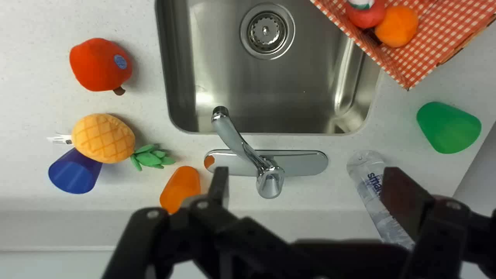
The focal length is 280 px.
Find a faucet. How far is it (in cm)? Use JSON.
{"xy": [237, 139], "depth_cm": 40.6}
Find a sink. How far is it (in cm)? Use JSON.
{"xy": [302, 85], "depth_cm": 66.9}
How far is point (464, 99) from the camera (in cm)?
53.2
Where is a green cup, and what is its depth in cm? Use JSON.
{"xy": [447, 128], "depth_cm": 47.6}
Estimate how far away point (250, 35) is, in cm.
61.3
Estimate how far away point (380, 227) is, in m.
0.458
